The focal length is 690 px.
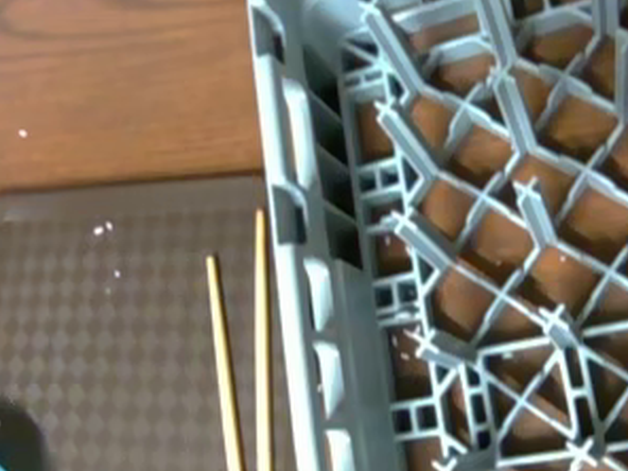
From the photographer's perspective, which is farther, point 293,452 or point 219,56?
point 219,56

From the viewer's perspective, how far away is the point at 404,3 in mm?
402

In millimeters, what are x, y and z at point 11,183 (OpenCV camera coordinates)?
(-218, -36, 528)

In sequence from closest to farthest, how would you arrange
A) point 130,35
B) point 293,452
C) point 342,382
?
point 342,382, point 293,452, point 130,35

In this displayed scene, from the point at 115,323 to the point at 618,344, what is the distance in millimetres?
305

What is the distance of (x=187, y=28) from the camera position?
19.54 inches

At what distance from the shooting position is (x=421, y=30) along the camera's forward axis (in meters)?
0.406

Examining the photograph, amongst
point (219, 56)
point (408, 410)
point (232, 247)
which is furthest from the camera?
point (219, 56)

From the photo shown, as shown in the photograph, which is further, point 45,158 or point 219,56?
point 45,158

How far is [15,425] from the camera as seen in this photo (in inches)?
18.36

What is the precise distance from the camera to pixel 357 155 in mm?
400

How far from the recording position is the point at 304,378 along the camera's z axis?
28.5cm

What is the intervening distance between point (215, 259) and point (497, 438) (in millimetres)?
202

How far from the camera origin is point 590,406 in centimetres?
31.2

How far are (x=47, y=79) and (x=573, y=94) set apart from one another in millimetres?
382

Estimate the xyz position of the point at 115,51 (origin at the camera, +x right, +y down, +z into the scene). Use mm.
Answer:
(-140, -130, 519)

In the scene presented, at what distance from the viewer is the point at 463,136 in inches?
15.00

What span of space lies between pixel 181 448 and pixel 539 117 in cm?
27.8

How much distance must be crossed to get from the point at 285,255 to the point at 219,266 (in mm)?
136

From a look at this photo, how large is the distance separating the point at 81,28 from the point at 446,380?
1.253 feet

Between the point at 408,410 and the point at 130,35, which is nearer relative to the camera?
the point at 408,410

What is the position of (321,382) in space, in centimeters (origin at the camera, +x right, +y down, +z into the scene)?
(0.4, 6.5, 29.9)

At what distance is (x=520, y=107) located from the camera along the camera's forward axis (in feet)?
1.018
